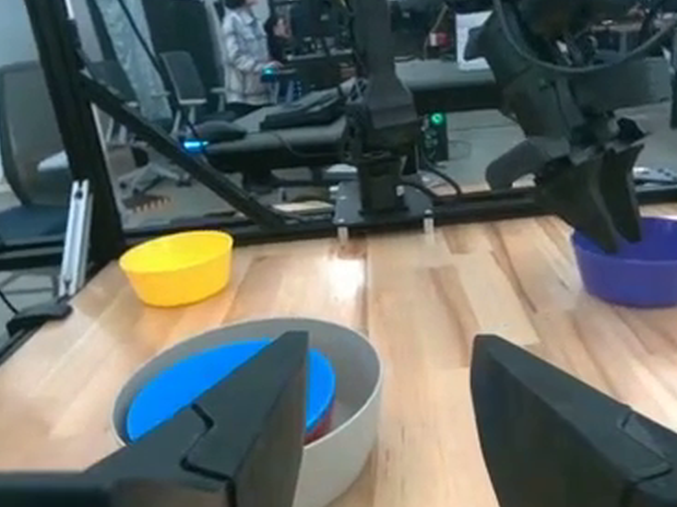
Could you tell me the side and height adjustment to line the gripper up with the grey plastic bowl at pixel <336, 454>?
0.6 inches left, 5.8 inches down
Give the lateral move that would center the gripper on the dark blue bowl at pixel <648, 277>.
9.2 inches right
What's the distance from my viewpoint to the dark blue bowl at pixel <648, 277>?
Around 19.0 inches
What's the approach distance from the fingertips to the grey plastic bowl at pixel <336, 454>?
Around 6.0 inches
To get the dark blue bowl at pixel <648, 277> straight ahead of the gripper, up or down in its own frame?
Down
